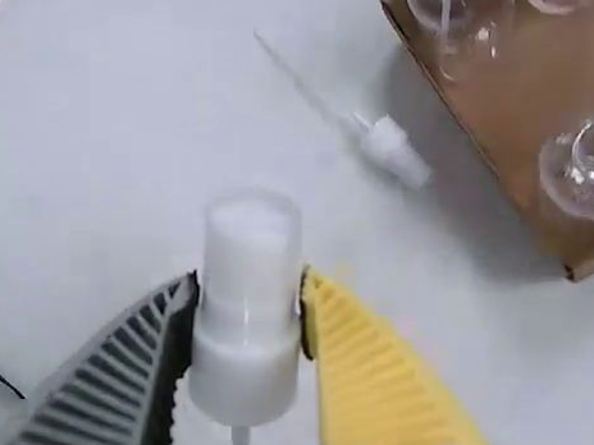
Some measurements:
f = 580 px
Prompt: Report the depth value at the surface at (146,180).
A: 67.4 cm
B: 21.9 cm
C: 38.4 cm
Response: C

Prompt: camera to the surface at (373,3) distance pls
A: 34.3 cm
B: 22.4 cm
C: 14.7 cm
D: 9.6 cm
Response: A

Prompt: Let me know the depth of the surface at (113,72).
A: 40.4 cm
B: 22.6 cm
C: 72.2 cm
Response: A

